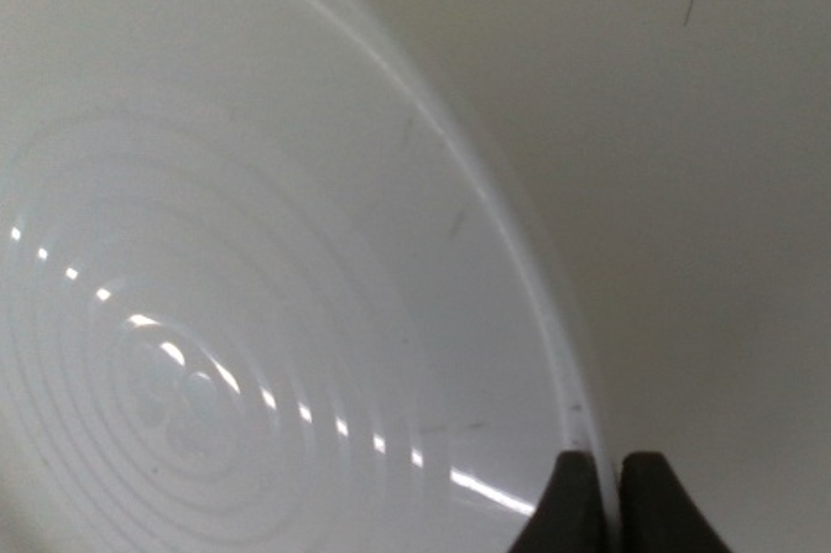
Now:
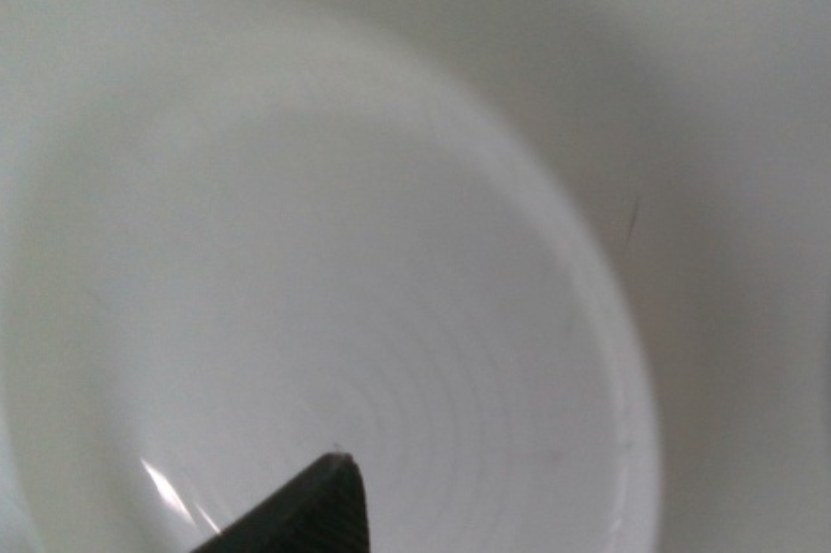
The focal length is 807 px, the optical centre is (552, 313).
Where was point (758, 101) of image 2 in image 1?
out of view
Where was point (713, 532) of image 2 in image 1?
[808, 387]
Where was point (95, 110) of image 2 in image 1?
out of view
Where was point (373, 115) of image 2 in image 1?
out of view
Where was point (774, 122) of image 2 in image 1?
out of view
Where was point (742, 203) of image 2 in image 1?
out of view
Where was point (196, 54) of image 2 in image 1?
out of view
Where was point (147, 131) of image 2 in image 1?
out of view
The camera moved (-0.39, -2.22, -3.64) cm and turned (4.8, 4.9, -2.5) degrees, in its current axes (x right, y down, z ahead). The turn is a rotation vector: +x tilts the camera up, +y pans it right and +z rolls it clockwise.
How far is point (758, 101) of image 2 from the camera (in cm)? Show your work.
Match in image 1: out of view, so can't triangulate
Depth by eye ~ 16.0 cm
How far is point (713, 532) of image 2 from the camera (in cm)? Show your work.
Match in image 1: (808, 387)
Lens distortion: small
Corrected for the turn = (808, 387) rotated by (-4.8, -4.9, 2.5) degrees = (732, 463)
Parallax in y = 463 - 532 = -69 px
Pixels from centre = 463 - 313 = 150 px
Depth = (focal length * move down - pixels from centre * move ahead) / parallax = (807 * (-2.22) - 150 * (-3.64)) / (-69) = (-1791.54 - (-546)) / (-69) = -1245.54 / (-69) = 18.1 cm
